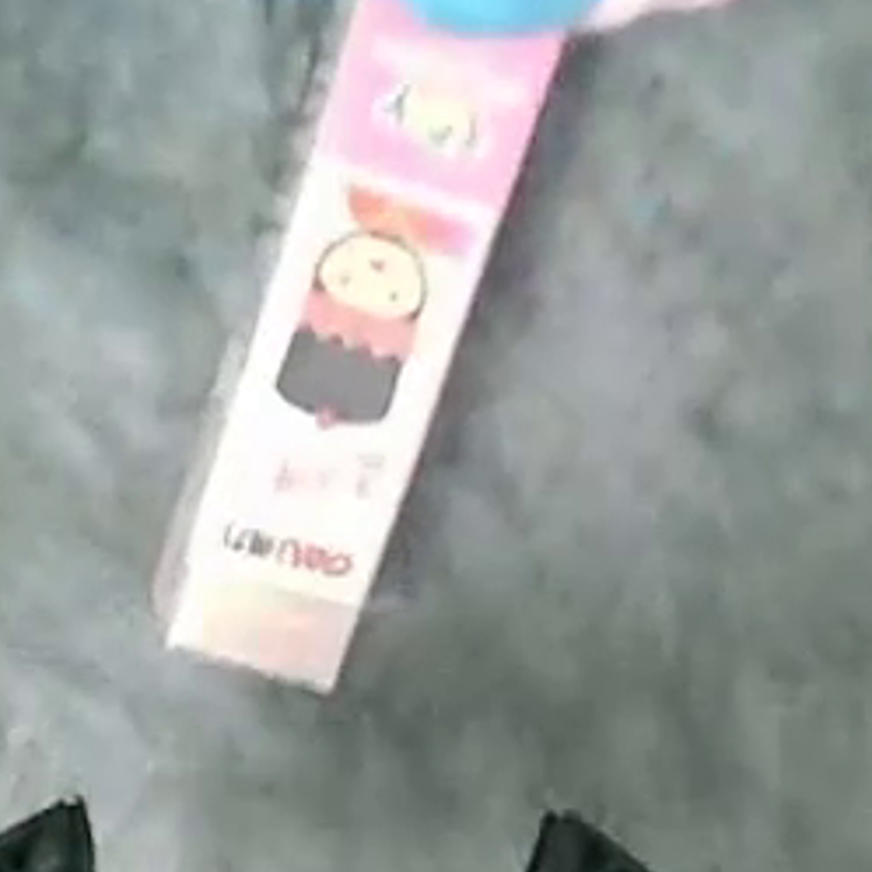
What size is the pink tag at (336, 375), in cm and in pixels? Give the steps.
Real size ≈ 5.3 cm
Edges: (236, 663), (456, 35)
Apparent size = √((456 − 236)² + (663 − 35)²) = 665 px
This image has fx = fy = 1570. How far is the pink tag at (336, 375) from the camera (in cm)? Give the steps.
Distance = focal length × real size ÷ apparent size = 1570 × 5.3 ÷ 665 = 12.5 cm
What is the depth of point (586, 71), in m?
0.138
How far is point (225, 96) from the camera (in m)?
0.135
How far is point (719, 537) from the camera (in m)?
0.148
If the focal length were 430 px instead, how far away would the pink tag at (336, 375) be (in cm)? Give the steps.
Distance = focal length × real size ÷ apparent size = 430 × 5.3 ÷ 665 = 3.4 cm
